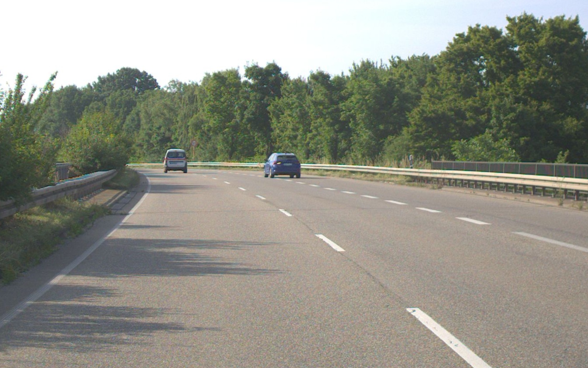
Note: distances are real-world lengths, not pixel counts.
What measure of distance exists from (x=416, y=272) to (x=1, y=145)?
578 cm

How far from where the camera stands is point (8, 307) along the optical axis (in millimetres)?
14567

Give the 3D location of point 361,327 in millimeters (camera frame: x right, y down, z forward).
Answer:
(572, 1211, 12978)

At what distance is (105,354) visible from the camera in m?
11.2

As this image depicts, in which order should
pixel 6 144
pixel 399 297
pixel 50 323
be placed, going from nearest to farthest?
pixel 50 323 → pixel 399 297 → pixel 6 144

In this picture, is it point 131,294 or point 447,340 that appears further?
point 131,294

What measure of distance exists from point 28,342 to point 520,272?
843 cm

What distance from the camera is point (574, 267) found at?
64.7 feet

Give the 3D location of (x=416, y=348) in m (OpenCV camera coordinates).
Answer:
(0.94, 1.26, 11.75)

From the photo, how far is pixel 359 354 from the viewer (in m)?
11.5

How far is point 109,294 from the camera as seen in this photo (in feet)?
51.9

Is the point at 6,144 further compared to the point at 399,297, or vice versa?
the point at 6,144

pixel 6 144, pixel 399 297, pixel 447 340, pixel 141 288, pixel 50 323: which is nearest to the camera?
pixel 447 340

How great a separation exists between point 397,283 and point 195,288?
7.72ft

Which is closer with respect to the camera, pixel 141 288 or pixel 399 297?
pixel 399 297

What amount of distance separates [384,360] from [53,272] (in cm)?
833

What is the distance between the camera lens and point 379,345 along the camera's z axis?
11.8 metres

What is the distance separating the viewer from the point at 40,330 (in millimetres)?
12647

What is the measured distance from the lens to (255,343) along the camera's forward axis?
11842 mm

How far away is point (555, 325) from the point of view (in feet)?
43.9

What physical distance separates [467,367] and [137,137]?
181 feet

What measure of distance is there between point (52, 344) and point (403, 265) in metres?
8.54

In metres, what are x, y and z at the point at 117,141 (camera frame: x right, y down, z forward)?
(-6.35, -1.52, 54.28)
